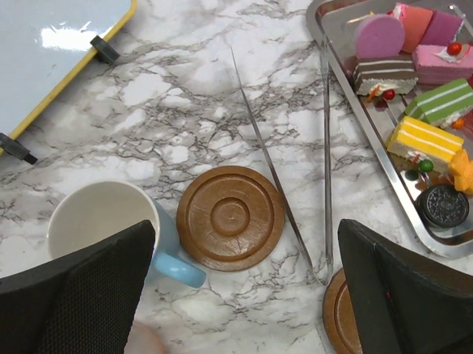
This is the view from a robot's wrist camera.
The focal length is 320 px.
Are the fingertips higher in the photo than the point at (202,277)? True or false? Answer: true
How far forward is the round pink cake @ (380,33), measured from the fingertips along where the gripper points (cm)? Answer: about 27.0 centimetres
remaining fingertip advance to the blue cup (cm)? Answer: about 7.6 centimetres
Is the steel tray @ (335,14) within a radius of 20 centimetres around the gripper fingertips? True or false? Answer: false
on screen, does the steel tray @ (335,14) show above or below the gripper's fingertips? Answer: above
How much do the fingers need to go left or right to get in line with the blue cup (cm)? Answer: left: 12.6 centimetres
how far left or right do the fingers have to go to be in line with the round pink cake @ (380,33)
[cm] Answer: right: 14.0 centimetres
